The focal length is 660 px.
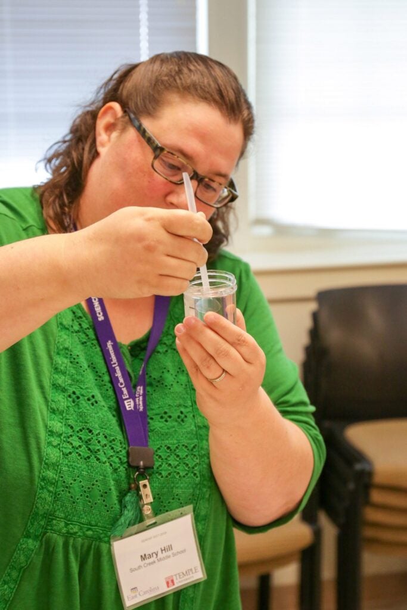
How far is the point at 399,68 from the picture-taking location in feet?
8.65

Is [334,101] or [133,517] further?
[334,101]

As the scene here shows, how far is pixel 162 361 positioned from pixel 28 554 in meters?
0.42

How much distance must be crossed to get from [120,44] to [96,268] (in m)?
1.76

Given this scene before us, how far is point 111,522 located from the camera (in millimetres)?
1153

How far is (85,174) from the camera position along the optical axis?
1388mm

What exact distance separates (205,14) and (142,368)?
5.55ft

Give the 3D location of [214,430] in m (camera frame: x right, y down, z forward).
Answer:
(0.02, 0.23, 1.19)

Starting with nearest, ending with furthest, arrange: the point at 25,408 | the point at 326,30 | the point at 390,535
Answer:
the point at 25,408
the point at 390,535
the point at 326,30

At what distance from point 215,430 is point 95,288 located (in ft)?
1.29

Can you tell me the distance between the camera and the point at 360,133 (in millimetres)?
2676

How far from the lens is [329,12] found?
255 cm

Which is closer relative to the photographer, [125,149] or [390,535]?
[125,149]

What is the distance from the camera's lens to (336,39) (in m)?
2.57

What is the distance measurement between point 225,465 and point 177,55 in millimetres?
832

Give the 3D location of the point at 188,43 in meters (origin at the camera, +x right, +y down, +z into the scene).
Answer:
(-0.06, -0.99, 2.48)

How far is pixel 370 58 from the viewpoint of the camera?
2611 mm

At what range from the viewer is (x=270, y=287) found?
254 centimetres

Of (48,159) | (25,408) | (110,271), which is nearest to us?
(110,271)

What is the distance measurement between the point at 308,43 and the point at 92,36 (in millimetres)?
831

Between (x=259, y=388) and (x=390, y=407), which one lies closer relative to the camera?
(x=259, y=388)

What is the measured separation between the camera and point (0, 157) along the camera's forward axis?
2.40m

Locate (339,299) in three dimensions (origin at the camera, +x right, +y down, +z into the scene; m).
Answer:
(0.50, -0.02, 2.40)
